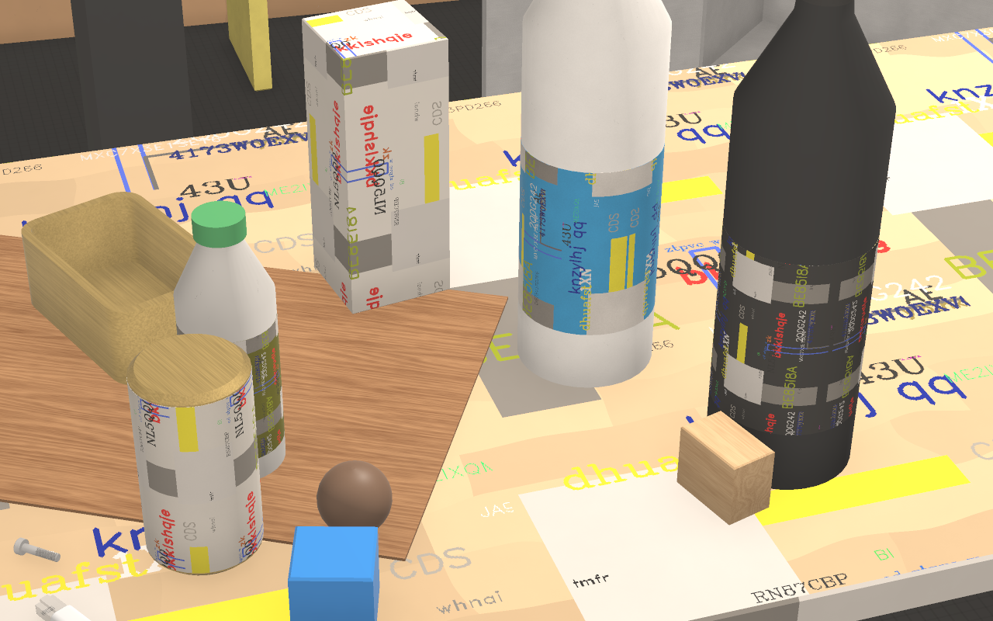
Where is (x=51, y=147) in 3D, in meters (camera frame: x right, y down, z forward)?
(-0.797, -0.292, 3.452)

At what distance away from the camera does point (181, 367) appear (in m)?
1.022

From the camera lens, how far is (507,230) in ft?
4.563

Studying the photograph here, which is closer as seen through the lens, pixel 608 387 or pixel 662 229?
pixel 608 387

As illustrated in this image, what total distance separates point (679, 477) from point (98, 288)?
16.98 inches

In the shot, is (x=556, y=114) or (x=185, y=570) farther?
(x=556, y=114)

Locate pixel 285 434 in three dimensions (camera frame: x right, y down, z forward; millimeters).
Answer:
(-129, 76, 1178)

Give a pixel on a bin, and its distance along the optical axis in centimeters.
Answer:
(117, 265), 133.5 centimeters

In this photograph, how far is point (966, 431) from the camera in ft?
3.900

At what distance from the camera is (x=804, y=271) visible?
1057mm

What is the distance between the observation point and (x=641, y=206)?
1166mm

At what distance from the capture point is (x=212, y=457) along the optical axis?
40.21 inches

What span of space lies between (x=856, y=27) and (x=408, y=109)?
326 mm

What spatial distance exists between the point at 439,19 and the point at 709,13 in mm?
1646

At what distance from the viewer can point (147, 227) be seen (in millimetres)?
1307

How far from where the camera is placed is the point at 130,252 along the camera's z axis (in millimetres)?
1336

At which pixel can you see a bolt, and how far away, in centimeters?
(27, 548), 107.8 centimeters

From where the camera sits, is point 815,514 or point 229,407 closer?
point 229,407

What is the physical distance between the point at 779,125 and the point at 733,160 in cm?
4.6
